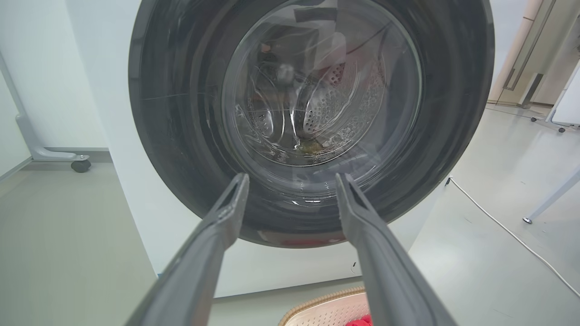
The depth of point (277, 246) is 40.1 cm.
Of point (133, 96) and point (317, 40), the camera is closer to point (133, 96).
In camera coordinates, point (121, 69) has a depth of 24.6 cm.
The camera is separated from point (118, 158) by 29.9 cm.
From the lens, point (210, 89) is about 26.7 cm away.
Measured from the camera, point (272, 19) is 24.4 cm away.
